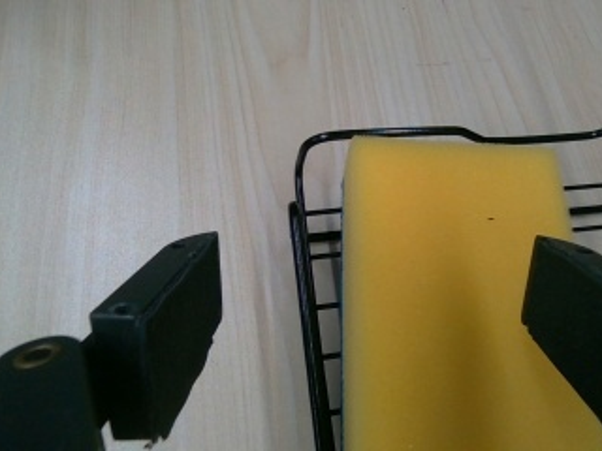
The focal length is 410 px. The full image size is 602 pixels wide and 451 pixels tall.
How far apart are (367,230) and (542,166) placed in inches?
2.56

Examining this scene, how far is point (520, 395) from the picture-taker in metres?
0.11

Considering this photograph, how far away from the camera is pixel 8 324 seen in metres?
0.17

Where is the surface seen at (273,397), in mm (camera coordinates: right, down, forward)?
(-10, 69, 166)

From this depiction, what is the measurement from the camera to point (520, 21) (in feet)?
0.78

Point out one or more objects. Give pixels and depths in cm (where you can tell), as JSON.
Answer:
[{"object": "rack", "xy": [311, 311]}, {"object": "sponge", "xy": [452, 282], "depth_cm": 11.8}]

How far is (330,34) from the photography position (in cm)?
22.9

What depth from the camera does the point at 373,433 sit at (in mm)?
105

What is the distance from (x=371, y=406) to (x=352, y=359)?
0.042ft

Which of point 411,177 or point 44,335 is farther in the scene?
point 44,335

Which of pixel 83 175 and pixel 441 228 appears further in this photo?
pixel 83 175

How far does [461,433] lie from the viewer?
0.345 feet

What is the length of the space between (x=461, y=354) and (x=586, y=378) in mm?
42

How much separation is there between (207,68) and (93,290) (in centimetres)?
12.3

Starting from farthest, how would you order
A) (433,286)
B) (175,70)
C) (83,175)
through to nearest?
1. (175,70)
2. (83,175)
3. (433,286)

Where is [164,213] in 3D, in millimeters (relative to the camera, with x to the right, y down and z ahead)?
(-61, -6, 192)

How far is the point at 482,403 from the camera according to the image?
107mm

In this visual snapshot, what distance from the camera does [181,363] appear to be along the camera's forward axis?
0.07 meters
